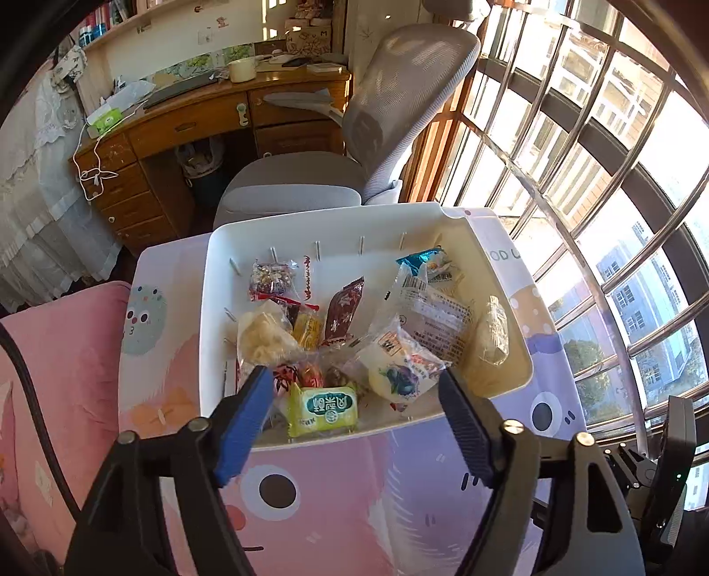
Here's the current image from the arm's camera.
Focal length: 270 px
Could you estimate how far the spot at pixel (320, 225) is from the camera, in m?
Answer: 0.323 meters
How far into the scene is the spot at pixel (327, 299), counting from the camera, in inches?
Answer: 13.6 inches
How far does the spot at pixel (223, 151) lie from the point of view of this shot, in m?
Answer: 1.115 meters
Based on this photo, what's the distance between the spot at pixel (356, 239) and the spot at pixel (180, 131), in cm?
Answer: 86.8 centimeters
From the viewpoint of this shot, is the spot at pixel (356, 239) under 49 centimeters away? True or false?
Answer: true
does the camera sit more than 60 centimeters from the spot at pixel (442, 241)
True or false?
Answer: false
